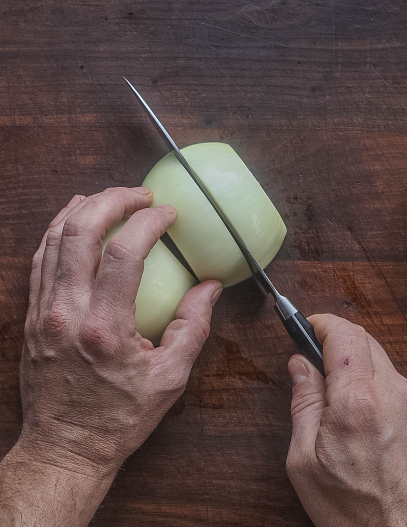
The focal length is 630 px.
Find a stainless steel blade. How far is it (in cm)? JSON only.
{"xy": [211, 200], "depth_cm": 40.3}
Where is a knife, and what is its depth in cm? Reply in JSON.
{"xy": [260, 277], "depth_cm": 42.9}
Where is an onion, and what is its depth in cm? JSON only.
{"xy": [203, 229], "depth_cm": 40.8}
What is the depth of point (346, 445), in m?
0.371
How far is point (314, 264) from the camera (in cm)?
45.3
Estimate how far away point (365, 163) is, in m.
0.452
